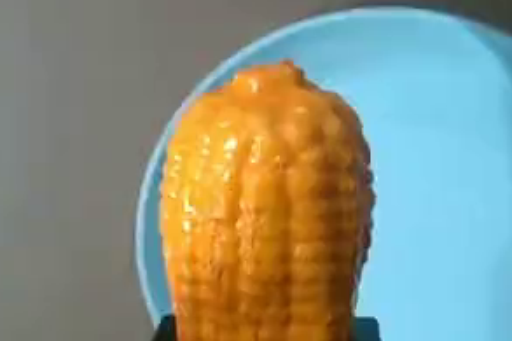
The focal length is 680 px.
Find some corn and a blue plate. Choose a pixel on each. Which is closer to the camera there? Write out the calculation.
Corn: at (266, 194), depth ≈ 11.9 cm
Blue plate: at (507, 268), depth ≈ 25.5 cm
Compare the depths: 11.9 < 25.5
Closer: corn
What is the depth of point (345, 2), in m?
0.24
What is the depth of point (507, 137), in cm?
24.3
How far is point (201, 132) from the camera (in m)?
0.13
